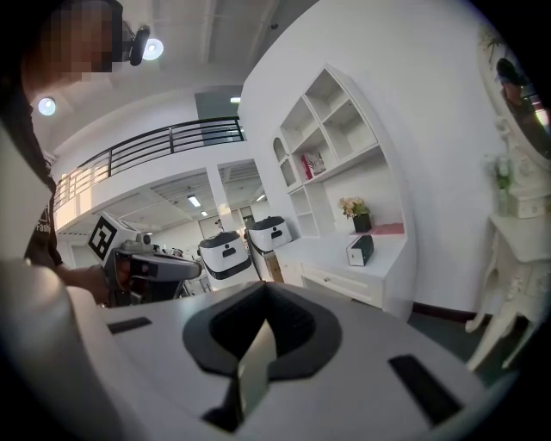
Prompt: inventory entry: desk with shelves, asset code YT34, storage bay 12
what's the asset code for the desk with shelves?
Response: the asset code is YT34.

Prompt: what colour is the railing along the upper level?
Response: black

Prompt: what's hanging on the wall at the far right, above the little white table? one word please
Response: mirror

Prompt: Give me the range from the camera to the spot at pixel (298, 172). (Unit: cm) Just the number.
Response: 114.4

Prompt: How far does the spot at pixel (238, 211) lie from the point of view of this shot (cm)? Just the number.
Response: 523.1

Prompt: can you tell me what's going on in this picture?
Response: it's a fisheye view of a bright white room with a desk and shelves, a balcony railing up above, and a person on the left holding a device.

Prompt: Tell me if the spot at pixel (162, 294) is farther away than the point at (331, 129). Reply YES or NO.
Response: NO.

